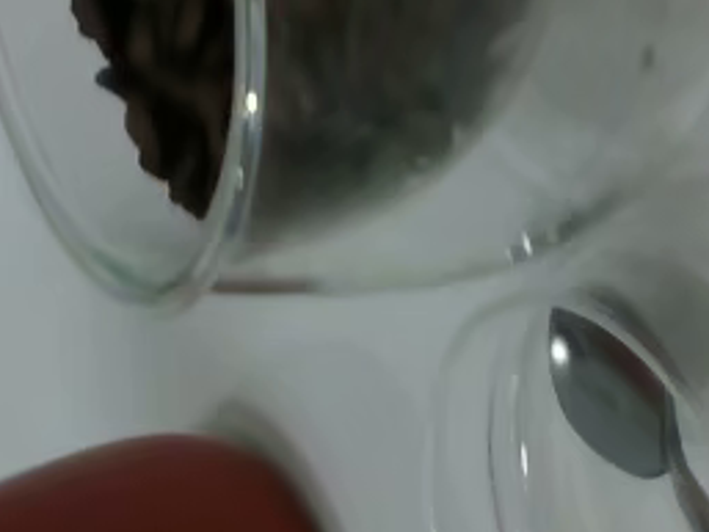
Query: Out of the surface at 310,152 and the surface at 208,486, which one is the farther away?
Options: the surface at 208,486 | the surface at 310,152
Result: the surface at 208,486
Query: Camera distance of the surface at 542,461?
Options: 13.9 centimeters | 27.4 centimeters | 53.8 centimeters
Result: 27.4 centimeters
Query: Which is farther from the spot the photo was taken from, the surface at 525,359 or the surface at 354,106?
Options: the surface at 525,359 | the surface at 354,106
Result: the surface at 525,359
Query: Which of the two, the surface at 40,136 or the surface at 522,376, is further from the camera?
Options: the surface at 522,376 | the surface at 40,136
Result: the surface at 522,376
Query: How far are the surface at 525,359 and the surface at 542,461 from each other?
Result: 1.7 centimeters
